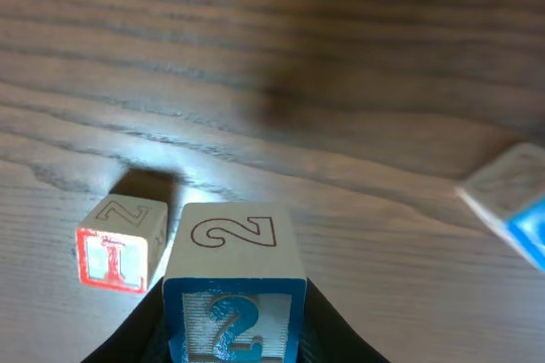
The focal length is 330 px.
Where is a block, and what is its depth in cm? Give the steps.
Location: (234, 277)
Endpoints: (164, 281), (306, 283)
Size in the image = sqrt((306 - 164)^2 + (283 - 281)^2) = 142 px
Physical size: about 2.9 cm
Depth = focal length * physical size / size in the image = 330 * 2.9 / 142 = 6.7 cm
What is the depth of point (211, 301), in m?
0.069
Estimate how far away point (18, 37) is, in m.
0.130
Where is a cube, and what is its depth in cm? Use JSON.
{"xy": [506, 192], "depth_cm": 11.8}
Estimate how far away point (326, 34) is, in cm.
11.9
